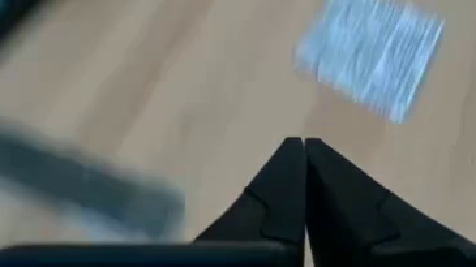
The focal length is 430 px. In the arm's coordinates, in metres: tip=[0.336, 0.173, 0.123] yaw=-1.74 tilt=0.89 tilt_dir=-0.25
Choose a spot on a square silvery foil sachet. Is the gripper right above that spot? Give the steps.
Square silvery foil sachet: at (369, 48)
Where the gripper would land: (259, 246)
Offset right in the image ≈ 0.076 m
Offset up in the image ≈ 0.134 m
Image right, in the arm's axes = (cos(yaw), sin(yaw)) = (cos(-1.74), sin(-1.74)) = (-0.168, -0.986)
Image up, in the arm's axes = (-sin(yaw), cos(yaw)) = (0.986, -0.168)
Move = offset right × image right + offset up × image up = 0.076 × (-0.168, -0.986) + 0.134 × (0.986, -0.168) = (0.119, -0.097) m
Goal = tip + move = (0.336, 0.173) + (0.119, -0.097) = (0.455, 0.076) m
Length of the move = √(0.119² + (-0.097)²) = 0.154 m
Lined up (within 0.02 m)? 0.154 ≥ 0.02, so no
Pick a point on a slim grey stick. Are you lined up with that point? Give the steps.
Slim grey stick: at (74, 177)
Where the gripper would land: (259, 246)
Offset right in the image ≈ -0.103 m
Offset up in the image ≈ 0.033 m
Image right, in the arm's axes = (cos(yaw), sin(yaw)) = (cos(-1.74), sin(-1.74)) = (-0.168, -0.986)
Image up, in the arm's axes = (-sin(yaw), cos(yaw)) = (0.986, -0.168)
Move = offset right × image right + offset up × image up = -0.103 × (-0.168, -0.986) + 0.033 × (0.986, -0.168) = (0.050, 0.096) m
Goal = tip + move = (0.336, 0.173) + (0.050, 0.096) = (0.386, 0.269) m
Length of the move = √(0.050² + 0.096²) = 0.108 m
Lined up (within 0.02 m)? 0.108 ≥ 0.02, so no
